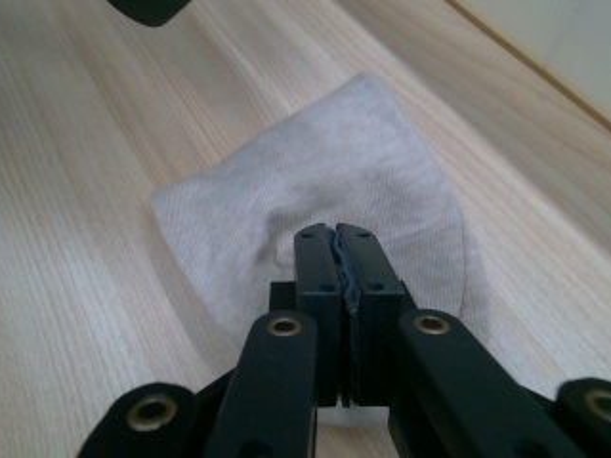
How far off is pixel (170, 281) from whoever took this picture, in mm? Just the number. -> 136
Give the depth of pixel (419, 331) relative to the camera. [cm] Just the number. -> 6
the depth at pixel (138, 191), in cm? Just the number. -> 15
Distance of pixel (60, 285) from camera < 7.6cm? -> nope
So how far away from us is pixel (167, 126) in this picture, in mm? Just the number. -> 166
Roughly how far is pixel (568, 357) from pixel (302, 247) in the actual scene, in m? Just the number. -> 0.10
